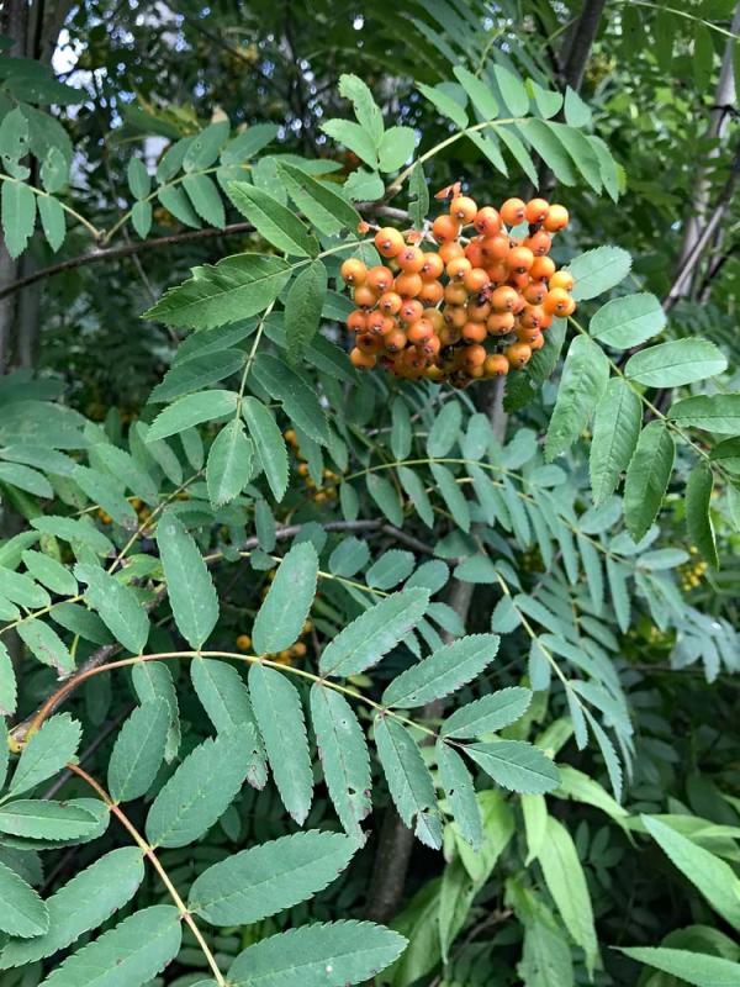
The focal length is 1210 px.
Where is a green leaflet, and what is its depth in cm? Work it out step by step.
Position in the image: (269, 877)
Edge pixels: (189, 907), (353, 845)
Span in pixels = √((353 − 189)² + (907 − 845)²) = 175 px
True span ≈ 5.0 cm
Distance from the camera = focal length × true span ÷ span in pixels = 1210 × 5.0 ÷ 175 = 34.6 cm
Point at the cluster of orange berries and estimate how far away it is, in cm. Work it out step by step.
Position in the image: (460, 294)
Edge pixels: (352, 351), (566, 225)
Span in pixels = √((566 − 352)² + (351 − 225)²) = 248 px
True span ≈ 9.3 cm
Distance from the camera = focal length × true span ÷ span in pixels = 1210 × 9.3 ÷ 248 = 45.4 cm
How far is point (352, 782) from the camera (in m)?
0.384
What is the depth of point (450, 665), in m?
0.409
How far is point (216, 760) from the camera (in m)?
0.356
